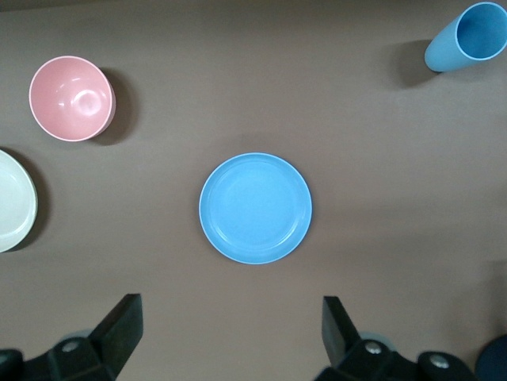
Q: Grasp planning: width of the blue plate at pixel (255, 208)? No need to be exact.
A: 0.20 m or so.
